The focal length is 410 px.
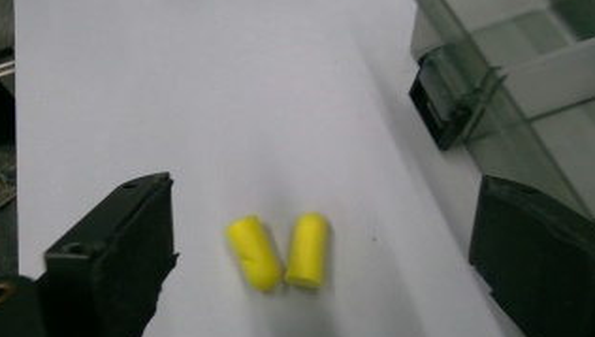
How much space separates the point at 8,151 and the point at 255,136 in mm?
282

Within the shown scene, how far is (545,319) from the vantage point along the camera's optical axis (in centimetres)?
7.4

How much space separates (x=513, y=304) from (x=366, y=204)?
7.1 cm

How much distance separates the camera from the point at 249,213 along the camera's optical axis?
15.4 cm

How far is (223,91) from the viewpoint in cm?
17.9

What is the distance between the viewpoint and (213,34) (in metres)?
0.193

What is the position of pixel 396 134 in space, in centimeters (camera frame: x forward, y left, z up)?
(16.1, -3.8, 1.3)

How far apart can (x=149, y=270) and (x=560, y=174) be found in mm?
101

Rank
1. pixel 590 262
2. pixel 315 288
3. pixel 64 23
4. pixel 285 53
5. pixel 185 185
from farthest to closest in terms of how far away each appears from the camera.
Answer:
pixel 64 23 > pixel 285 53 > pixel 185 185 > pixel 315 288 > pixel 590 262

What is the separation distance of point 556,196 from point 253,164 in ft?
0.331

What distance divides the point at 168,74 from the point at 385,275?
0.421 feet

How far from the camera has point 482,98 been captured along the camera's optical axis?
12.4cm

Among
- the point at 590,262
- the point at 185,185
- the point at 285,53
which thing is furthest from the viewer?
the point at 285,53

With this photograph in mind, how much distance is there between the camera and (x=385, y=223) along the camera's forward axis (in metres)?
0.147

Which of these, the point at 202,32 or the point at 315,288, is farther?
the point at 202,32

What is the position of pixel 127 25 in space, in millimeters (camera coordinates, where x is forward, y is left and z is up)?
(202, 86, 72)

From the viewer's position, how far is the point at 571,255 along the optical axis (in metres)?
0.067

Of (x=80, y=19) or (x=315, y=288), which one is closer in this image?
(x=315, y=288)

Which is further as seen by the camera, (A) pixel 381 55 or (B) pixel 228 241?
(A) pixel 381 55

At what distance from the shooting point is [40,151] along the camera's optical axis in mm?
176

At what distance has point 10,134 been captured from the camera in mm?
421

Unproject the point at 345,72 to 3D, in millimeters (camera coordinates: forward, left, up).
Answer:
(176, -20, 41)

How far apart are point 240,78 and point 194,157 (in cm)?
4.2
